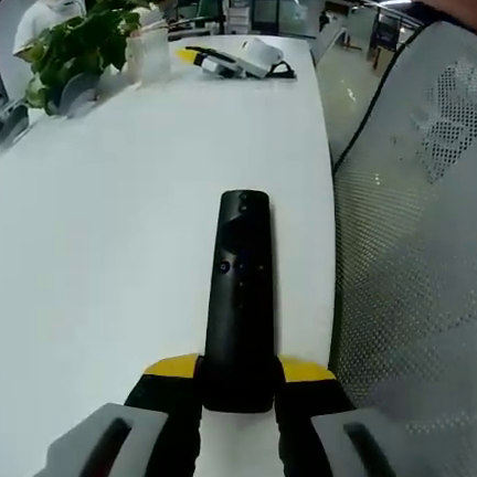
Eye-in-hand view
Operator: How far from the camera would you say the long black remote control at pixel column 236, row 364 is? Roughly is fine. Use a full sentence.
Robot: The long black remote control at pixel column 236, row 364 lies at roughly 10 cm from the camera.
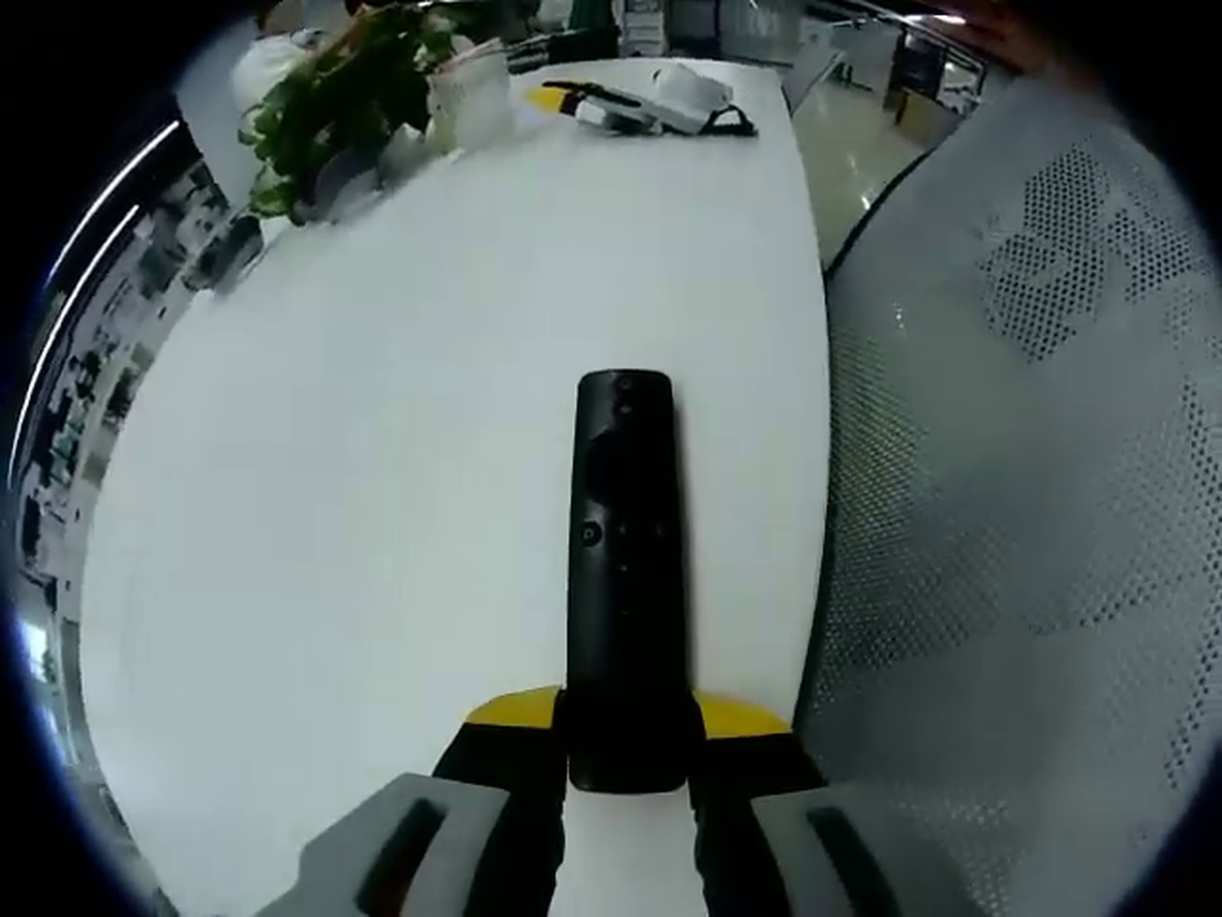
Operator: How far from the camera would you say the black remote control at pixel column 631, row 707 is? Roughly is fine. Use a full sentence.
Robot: The black remote control at pixel column 631, row 707 lies at roughly 10 cm from the camera.
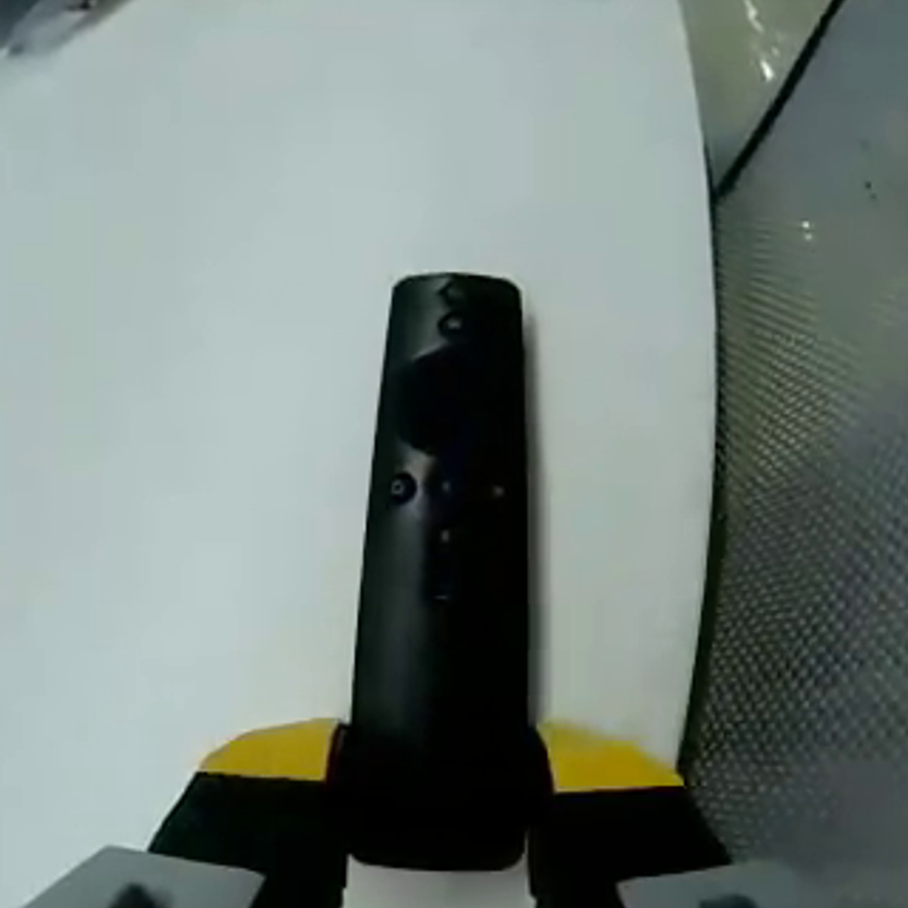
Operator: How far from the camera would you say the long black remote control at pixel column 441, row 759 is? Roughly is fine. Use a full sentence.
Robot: The long black remote control at pixel column 441, row 759 lies at roughly 10 cm from the camera.
